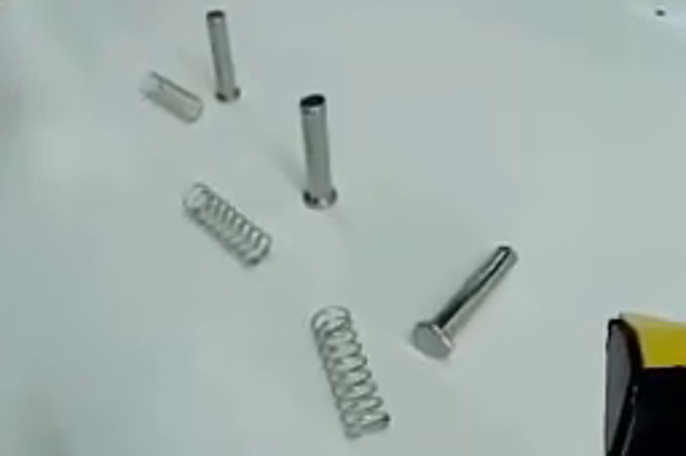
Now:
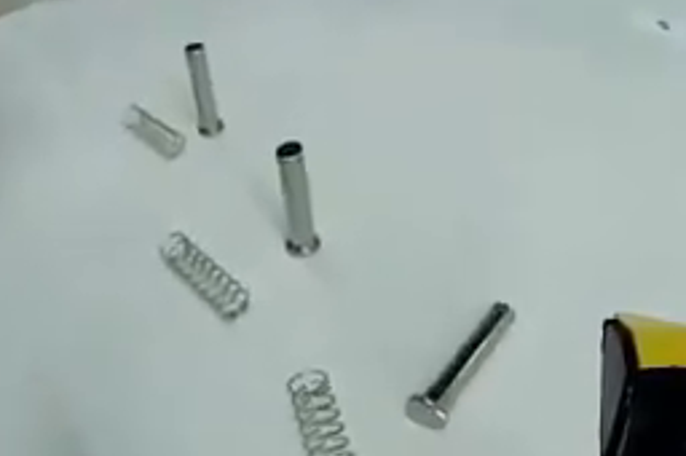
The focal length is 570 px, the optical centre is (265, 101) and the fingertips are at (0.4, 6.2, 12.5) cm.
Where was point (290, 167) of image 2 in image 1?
[313, 118]
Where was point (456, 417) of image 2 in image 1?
[460, 348]
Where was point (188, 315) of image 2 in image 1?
[211, 262]
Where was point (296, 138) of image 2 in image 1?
[318, 91]
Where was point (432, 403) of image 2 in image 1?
[439, 330]
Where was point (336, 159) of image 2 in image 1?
[352, 125]
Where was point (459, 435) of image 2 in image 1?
[462, 376]
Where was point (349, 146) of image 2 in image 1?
[362, 112]
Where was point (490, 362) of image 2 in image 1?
[493, 298]
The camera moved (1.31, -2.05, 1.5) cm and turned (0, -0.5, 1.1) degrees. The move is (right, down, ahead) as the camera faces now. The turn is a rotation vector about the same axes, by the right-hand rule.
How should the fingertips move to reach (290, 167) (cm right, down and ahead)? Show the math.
Same point in image 1: (313, 118)
Lens distortion: small
Without the rotation = (313, 118) rotated by (0, 0.5, -1.1) degrees = (318, 117)
Shift in y = 117 - 167 = -50 px
Pixels from centre = 117 - 101 = 16 px
Depth = (focal length * move down - pixels from centre * move ahead) / shift = (570 * (-2.05) - 16 * 1.5) / (-50) = (-1168.5 - 24) / (-50) = -1192.5 / (-50) = 23.9 cm
Right of the camera = (x - centre x) * depth / focal length = (290 - 265) * 23.9 / 570 = 1.0 cm
Down from the camera = (y - centre y) * depth / focal length = (167 - 101) * 23.9 / 570 = 2.8 cm
From the fingertips = (right, down, depth) - fingertips = (1.0, 2.8, 23.9) - (0.4, 6.2, 12.5) = (0.6, -3.4, 11.4) cm
Would the fingertips close on that exact spot? no
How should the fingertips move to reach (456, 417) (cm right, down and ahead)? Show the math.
Same point in image 1: (460, 348)
Lens distortion: too large to triangulate
Depth by eye ≈ 17.7 cm
Right of the camera ≈ 7.0 cm
Down from the camera ≈ 11.6 cm
From the fingertips = (right, down, depth) - fingertips = (7.0, 11.6, 17.7) - (0.4, 6.2, 12.5) = (6.6, 5.4, 5.2) cm
Would the fingertips close on that exact spot? no
